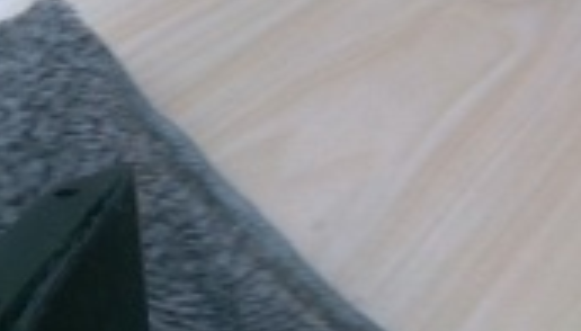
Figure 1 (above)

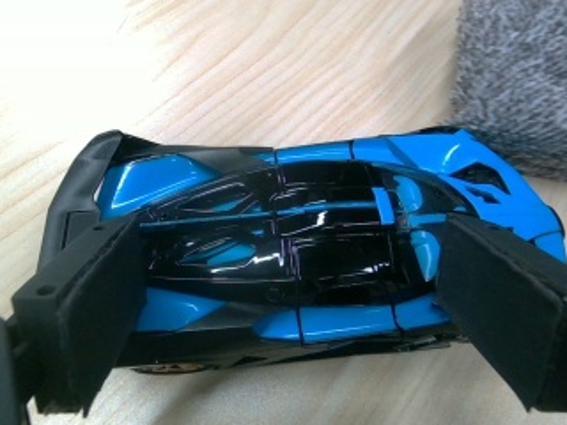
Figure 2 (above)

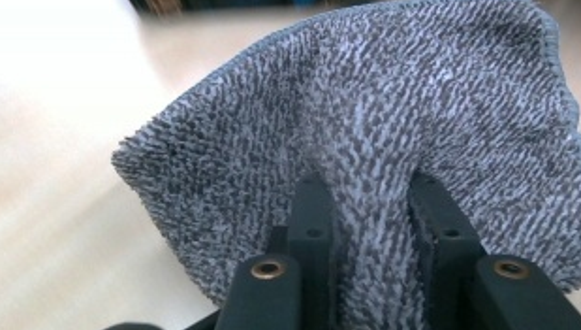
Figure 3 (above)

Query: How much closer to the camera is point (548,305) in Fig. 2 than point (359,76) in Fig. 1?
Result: 16.5 centimeters
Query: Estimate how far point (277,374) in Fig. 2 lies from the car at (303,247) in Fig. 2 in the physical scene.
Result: 4.8 centimeters
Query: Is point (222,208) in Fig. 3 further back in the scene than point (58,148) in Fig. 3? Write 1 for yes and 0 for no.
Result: 0
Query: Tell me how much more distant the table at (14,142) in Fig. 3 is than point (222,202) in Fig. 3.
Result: 6.3 centimeters
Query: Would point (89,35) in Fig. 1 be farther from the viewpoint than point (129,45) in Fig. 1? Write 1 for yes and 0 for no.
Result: 0
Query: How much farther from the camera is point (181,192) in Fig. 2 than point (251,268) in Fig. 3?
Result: 2.9 centimeters
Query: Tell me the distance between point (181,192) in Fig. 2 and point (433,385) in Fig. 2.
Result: 9.3 centimeters
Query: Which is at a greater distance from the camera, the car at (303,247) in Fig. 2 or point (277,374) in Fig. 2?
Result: point (277,374) in Fig. 2
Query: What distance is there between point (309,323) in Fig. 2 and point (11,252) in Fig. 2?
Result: 11.1 centimeters
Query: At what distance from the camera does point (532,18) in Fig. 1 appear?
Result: 25.3 centimeters
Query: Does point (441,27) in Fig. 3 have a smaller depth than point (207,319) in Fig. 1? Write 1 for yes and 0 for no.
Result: 1
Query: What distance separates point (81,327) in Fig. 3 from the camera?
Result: 13.7 centimeters
